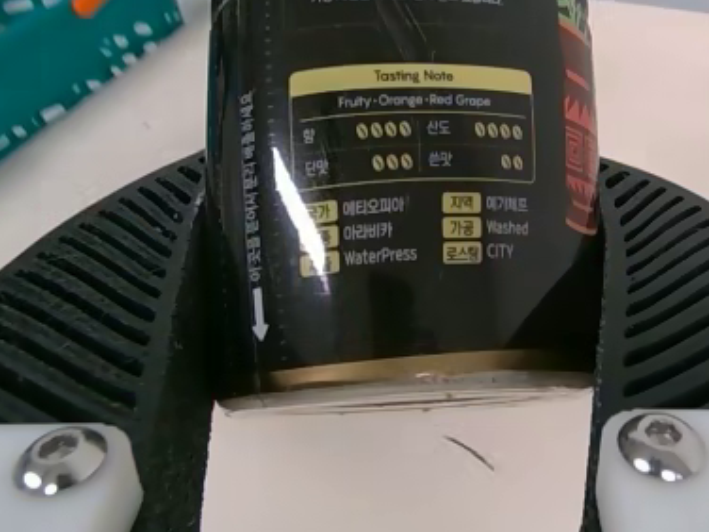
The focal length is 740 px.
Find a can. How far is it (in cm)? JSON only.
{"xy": [402, 125], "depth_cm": 9.4}
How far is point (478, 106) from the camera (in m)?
0.096
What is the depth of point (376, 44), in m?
0.095
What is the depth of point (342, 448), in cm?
29.1
